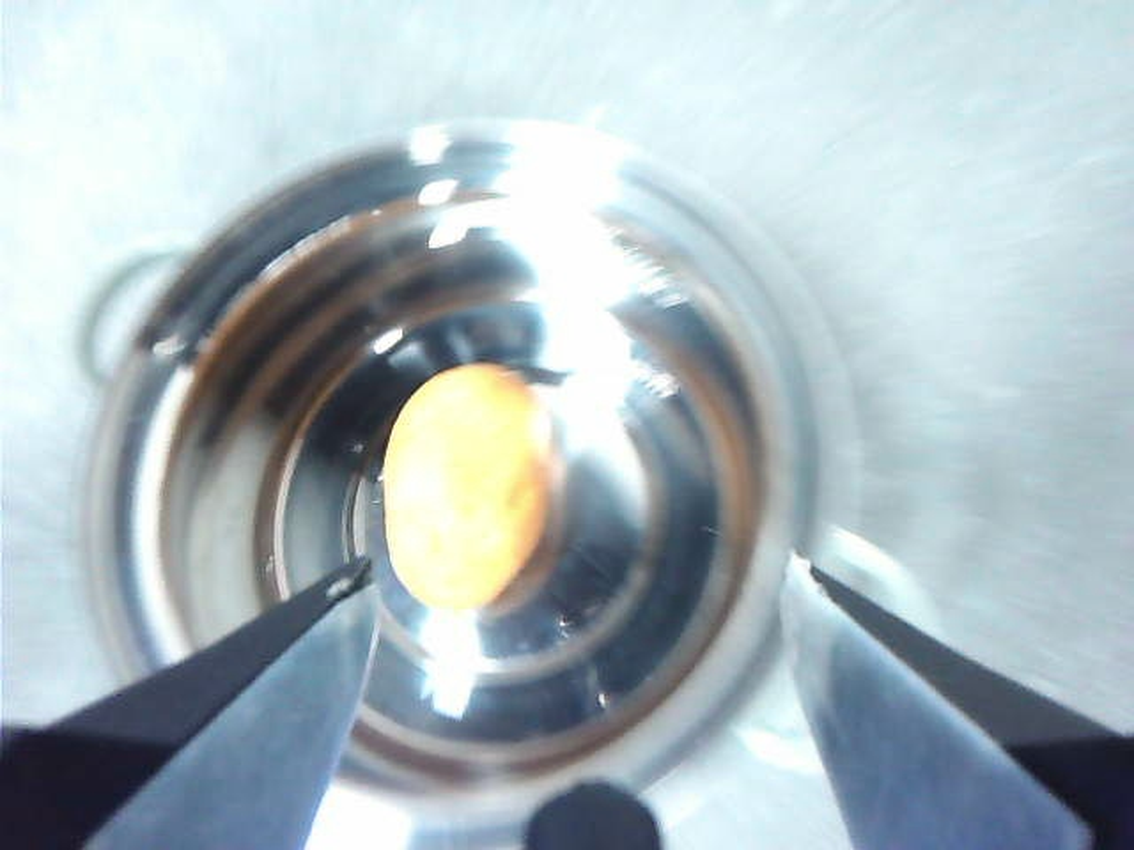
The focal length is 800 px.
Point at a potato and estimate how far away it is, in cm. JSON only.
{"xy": [470, 484], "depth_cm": 26.6}
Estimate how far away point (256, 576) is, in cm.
30.8
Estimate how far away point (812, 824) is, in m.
0.329
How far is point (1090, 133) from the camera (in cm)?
40.1
